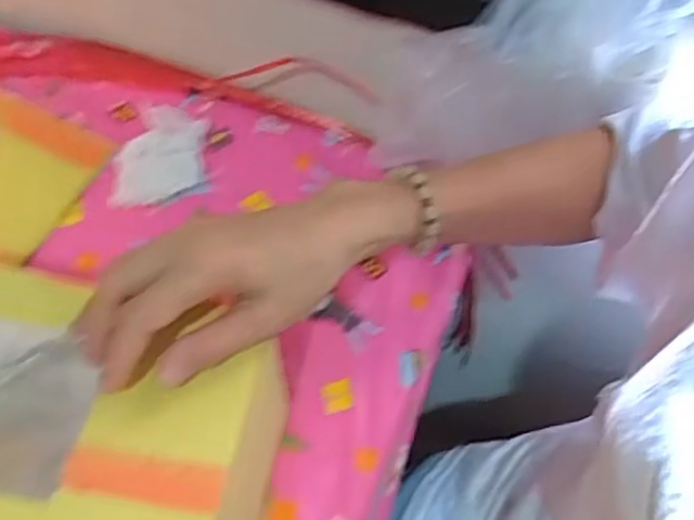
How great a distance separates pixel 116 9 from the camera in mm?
623

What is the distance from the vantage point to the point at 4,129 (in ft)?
1.946

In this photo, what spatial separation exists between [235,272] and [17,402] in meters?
0.139

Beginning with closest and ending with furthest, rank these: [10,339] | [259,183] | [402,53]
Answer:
[10,339]
[402,53]
[259,183]

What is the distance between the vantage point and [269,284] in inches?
13.88

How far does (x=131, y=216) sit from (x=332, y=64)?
0.196 m

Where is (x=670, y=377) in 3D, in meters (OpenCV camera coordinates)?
(0.125, 0.046, 0.278)

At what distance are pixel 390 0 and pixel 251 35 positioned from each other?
0.128 metres

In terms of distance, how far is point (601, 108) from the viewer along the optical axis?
0.495 meters

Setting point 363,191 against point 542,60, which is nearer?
point 363,191

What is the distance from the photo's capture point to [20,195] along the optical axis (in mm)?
590

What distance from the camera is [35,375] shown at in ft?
1.246

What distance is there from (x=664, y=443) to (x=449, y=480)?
362 millimetres

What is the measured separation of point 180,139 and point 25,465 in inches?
11.65

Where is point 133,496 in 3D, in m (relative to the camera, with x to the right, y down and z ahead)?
(-0.102, 0.114, 0.344)

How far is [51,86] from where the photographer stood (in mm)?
622

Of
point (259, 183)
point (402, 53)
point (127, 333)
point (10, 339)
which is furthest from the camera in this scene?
point (259, 183)

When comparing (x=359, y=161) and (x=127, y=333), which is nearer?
(x=127, y=333)

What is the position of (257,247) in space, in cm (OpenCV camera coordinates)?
(-4.4, -0.6, 35.4)

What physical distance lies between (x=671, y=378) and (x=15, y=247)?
0.503 metres

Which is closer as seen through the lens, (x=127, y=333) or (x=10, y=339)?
(x=127, y=333)

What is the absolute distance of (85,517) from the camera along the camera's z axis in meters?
0.342

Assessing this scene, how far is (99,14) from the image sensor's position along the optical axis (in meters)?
0.641
